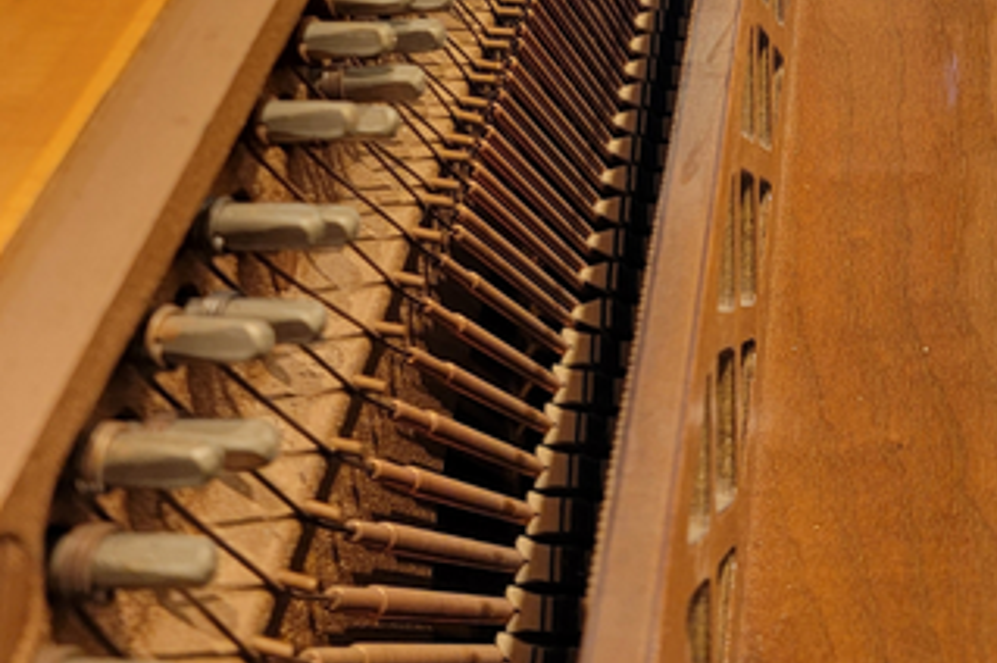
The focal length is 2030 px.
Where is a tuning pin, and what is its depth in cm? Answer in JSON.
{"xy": [126, 561], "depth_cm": 39.1}
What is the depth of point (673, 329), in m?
0.460
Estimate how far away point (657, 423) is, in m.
0.443
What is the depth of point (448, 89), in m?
0.547
